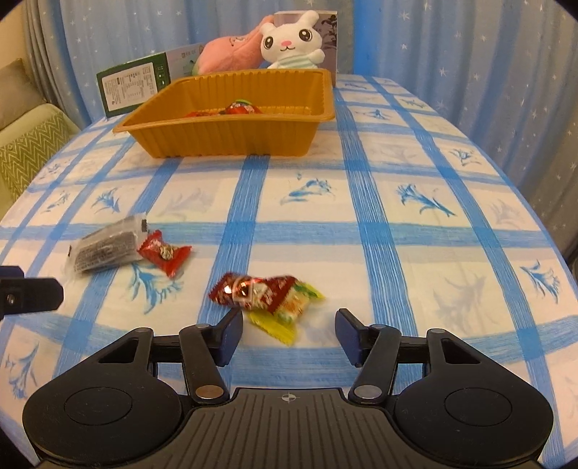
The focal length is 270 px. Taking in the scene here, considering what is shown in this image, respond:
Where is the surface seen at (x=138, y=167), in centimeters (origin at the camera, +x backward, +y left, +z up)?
(-31.7, 20.4, 11.2)

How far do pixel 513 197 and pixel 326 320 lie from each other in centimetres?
30.5

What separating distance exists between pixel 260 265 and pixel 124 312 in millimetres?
113

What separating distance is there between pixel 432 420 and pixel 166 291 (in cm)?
19.0

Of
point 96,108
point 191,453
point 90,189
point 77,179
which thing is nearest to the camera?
point 191,453

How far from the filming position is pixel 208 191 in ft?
0.88

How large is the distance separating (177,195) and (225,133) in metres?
0.09

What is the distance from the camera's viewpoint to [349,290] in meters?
0.18

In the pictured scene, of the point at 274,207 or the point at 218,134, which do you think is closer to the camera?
the point at 274,207

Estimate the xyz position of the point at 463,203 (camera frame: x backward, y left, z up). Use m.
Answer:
(-0.247, -0.190, 0.050)

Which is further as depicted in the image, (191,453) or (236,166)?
(236,166)

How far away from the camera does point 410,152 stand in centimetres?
31.8

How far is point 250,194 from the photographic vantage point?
0.26m

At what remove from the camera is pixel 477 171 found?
0.29 metres

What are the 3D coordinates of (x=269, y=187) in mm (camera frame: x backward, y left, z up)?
(-269, 20, 63)

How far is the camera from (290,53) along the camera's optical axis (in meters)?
0.41

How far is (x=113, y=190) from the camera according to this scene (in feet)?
0.93

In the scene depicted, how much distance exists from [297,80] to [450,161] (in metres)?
0.27

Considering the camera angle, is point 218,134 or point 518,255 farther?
point 218,134

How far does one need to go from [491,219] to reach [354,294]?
0.19m

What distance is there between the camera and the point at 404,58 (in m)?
0.59

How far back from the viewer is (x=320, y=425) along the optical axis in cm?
4.7

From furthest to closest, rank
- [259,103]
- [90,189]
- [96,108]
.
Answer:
[96,108] → [259,103] → [90,189]
